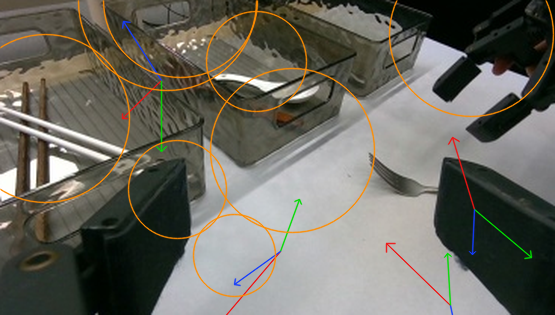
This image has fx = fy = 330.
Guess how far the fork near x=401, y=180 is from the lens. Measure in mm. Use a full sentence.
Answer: Measured from the camera, the fork near x=401, y=180 is 306 mm away.
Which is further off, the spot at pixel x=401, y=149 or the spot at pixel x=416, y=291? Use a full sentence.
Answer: Between the spot at pixel x=401, y=149 and the spot at pixel x=416, y=291, the one lying at greater depth is the spot at pixel x=401, y=149.
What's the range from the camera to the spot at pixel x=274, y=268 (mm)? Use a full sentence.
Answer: The estimated depth of the spot at pixel x=274, y=268 from the camera is 238 mm.
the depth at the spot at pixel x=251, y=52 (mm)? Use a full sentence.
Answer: Along the camera's viewing axis, the spot at pixel x=251, y=52 is 461 mm out.
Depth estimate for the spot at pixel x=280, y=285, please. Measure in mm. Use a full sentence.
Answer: Measured from the camera, the spot at pixel x=280, y=285 is 229 mm away.
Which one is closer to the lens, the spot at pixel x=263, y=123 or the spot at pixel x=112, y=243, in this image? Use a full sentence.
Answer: Looking at the spot at pixel x=263, y=123 and the spot at pixel x=112, y=243, what sits nearer the lens is the spot at pixel x=112, y=243.
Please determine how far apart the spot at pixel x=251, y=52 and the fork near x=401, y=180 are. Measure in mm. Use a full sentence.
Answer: Measured point to point, the spot at pixel x=251, y=52 and the fork near x=401, y=180 are 276 mm apart.
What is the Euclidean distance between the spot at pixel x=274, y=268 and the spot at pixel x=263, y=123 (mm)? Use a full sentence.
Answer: distance from the spot at pixel x=274, y=268 to the spot at pixel x=263, y=123 is roughly 120 mm
